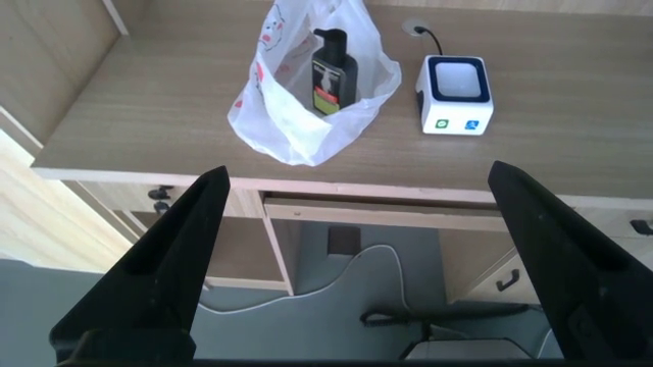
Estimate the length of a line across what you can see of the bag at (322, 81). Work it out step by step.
Real span: about 17.2 cm
Opposite edges: (255, 55), (382, 104)
Span in pixels = sqrt((382 - 255)^2 + (104 - 55)^2) = 136 px
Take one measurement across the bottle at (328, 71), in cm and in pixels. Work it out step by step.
Real span: about 6.3 cm
Opposite edges: (312, 71), (357, 71)
Span in pixels = 357 - 312 = 45 px
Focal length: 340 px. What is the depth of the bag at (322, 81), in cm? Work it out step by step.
Distance = focal length * real span / span in pixels = 340 * 17.2 / 136 = 43.0 cm
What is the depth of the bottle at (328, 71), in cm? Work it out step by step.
Distance = focal length * real span / span in pixels = 340 * 6.3 / 45 = 47.6 cm
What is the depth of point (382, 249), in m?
1.142
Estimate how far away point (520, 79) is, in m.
0.586
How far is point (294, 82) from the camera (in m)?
0.577
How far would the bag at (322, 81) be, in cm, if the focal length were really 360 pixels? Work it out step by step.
Distance = focal length * real span / span in pixels = 360 * 17.2 / 136 = 45.5 cm
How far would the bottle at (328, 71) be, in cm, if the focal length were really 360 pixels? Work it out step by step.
Distance = focal length * real span / span in pixels = 360 * 6.3 / 45 = 50.4 cm
